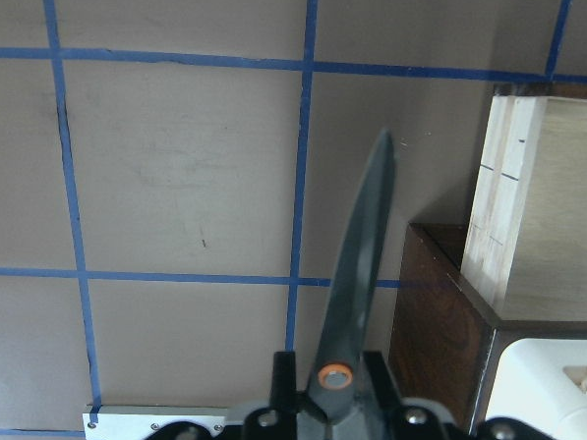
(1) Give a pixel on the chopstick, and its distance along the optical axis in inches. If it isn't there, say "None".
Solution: None
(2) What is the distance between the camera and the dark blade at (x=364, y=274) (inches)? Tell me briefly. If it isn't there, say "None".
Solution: The z-distance from the camera to the dark blade at (x=364, y=274) is 5.2 inches.
